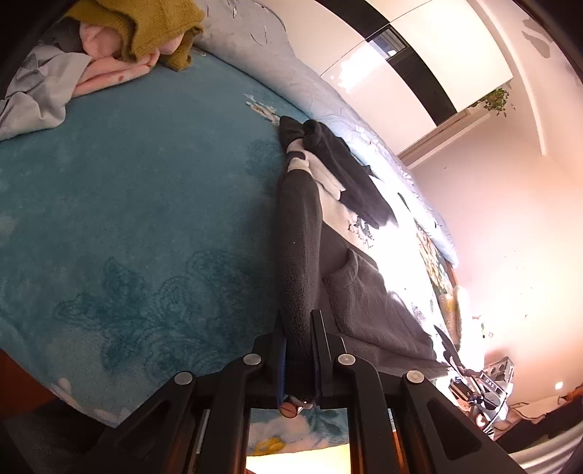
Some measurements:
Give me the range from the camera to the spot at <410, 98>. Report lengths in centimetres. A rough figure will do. Approximately 137cm.
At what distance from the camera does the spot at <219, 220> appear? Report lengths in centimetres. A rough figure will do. Depth: 19cm.
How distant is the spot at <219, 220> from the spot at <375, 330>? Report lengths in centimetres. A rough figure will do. That's roughly 19cm.
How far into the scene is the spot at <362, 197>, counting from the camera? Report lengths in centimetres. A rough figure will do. Depth: 37cm.
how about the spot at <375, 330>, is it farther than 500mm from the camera nope
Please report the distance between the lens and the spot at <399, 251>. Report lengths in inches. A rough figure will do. Maybe 17in.
